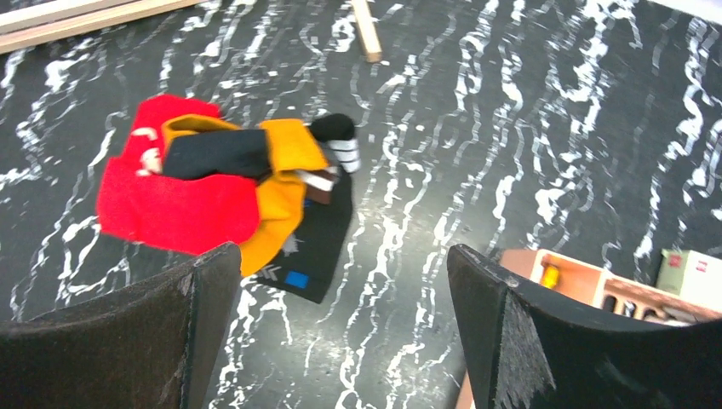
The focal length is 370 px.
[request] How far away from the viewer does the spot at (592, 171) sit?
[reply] About 439mm.
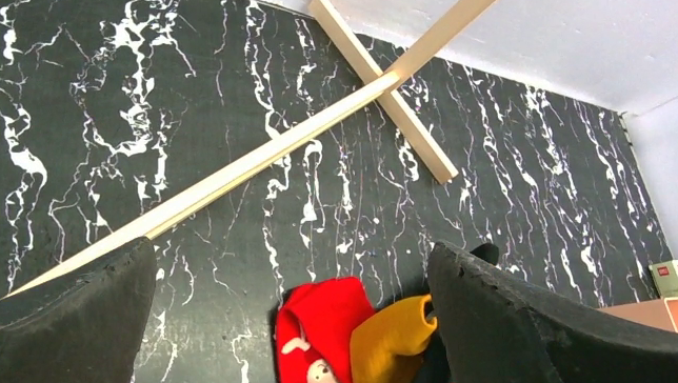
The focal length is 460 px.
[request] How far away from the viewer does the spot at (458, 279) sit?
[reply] About 125mm.
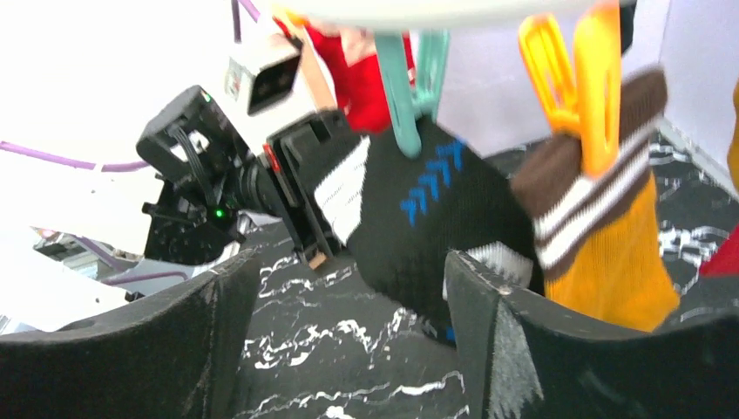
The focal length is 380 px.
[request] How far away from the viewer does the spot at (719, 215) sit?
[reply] About 438mm.
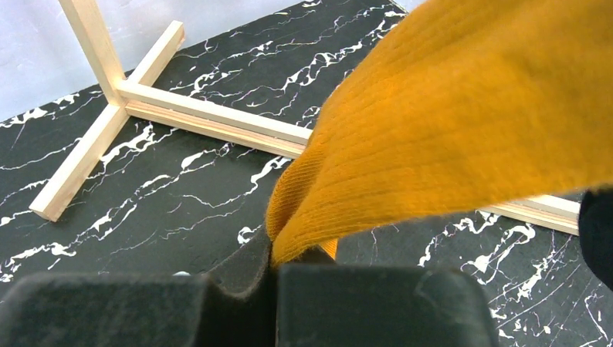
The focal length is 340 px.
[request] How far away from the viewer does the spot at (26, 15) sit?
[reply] About 315mm.
